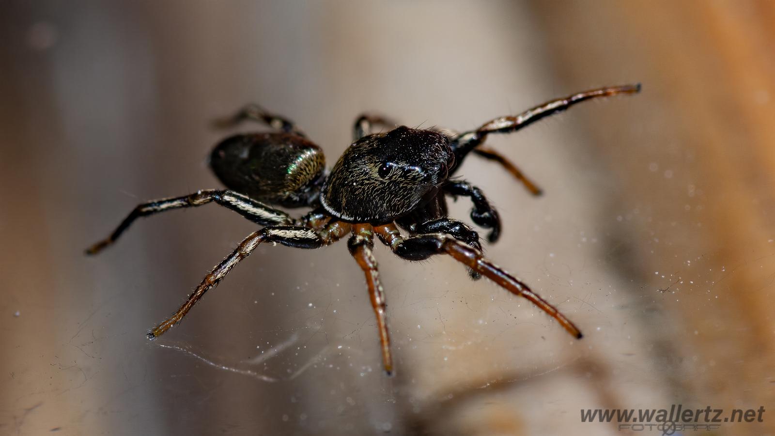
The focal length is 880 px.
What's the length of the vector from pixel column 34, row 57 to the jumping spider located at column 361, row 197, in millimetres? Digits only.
11
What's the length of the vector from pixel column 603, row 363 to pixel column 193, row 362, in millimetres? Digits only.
7
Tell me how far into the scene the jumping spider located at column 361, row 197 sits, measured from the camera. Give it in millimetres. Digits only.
17
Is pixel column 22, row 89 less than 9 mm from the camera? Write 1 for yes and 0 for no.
0
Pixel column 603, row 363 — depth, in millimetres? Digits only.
15
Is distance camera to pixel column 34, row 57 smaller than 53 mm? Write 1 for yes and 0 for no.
1
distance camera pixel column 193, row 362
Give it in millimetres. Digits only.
15
